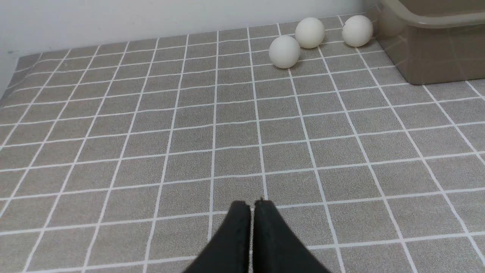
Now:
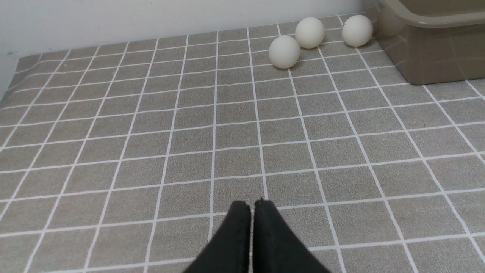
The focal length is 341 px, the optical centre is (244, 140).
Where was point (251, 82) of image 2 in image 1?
[251, 81]
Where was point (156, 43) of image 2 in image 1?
[156, 43]
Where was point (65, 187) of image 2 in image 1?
[65, 185]
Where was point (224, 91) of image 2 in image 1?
[224, 91]
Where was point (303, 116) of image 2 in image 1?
[303, 116]
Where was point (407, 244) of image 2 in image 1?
[406, 243]
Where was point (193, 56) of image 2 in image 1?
[193, 56]
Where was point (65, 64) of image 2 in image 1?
[65, 63]
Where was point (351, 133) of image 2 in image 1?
[350, 132]
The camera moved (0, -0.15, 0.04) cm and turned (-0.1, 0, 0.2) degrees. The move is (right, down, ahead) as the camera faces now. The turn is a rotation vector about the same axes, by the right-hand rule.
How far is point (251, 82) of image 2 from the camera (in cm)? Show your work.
In image 1: (251, 81)
Lens distortion: small
Corrected for the turn = (251, 81) rotated by (0.1, 0, -0.2) degrees = (251, 80)
Shift in y = 80 - 82 = -2 px, too small to triangulate
Estimated depth: about 43.1 cm
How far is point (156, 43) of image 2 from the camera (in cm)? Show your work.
In image 1: (156, 43)
Lens distortion: small
Corrected for the turn = (156, 43) rotated by (0.1, 0, -0.2) degrees = (156, 43)
Shift in x = 156 - 156 = 0 px, too small to triangulate
Estimated depth: about 53.8 cm
